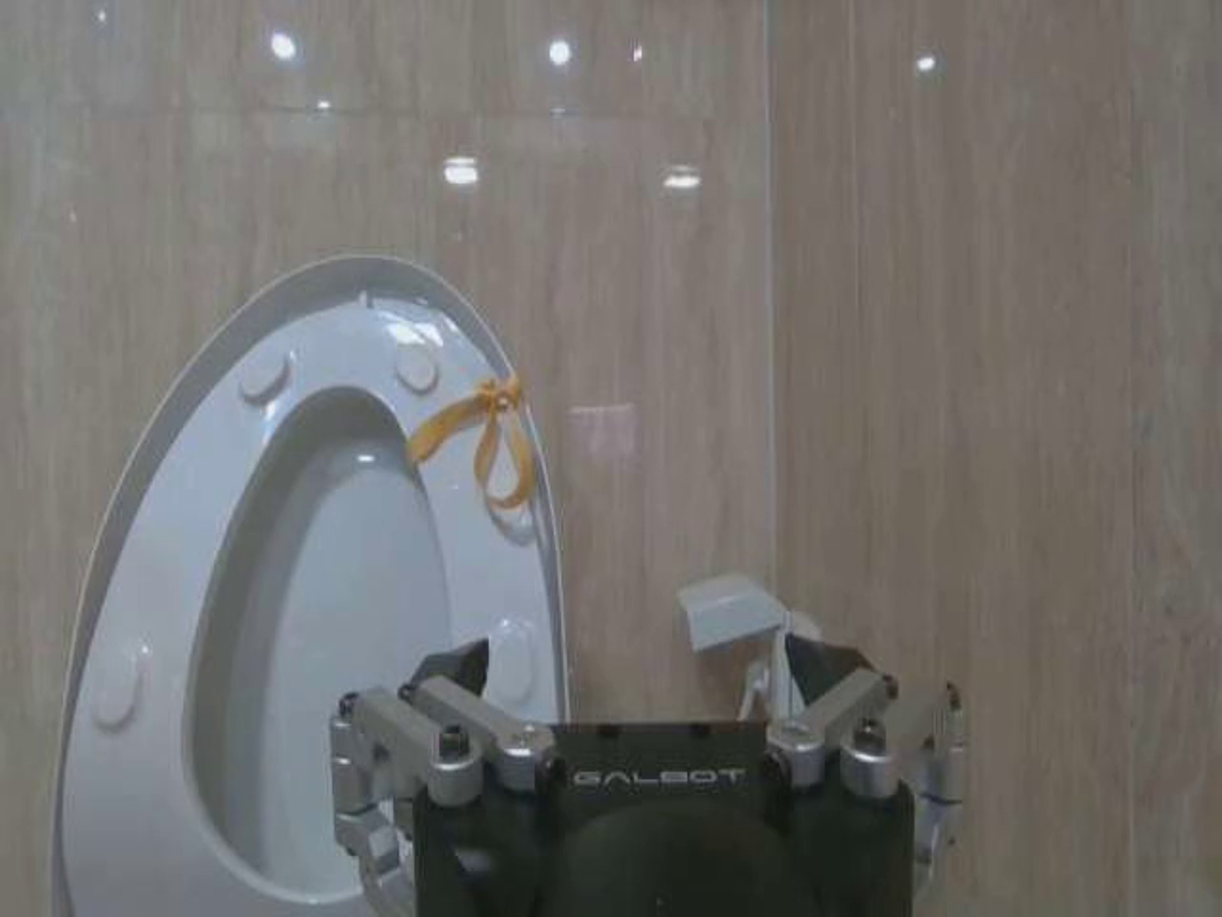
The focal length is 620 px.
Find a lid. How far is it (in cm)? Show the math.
Location: (325, 629)
Edge pixels: (84, 587), (560, 587)
Size in pixels = 560 − 84 = 476 px
Actual size ≈ 38.0 cm
Depth = focal length × actual size / size in pixels = 620 × 38.0 / 476 = 49.5 cm
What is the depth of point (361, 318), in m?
0.560
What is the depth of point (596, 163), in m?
0.832
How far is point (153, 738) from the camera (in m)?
0.453
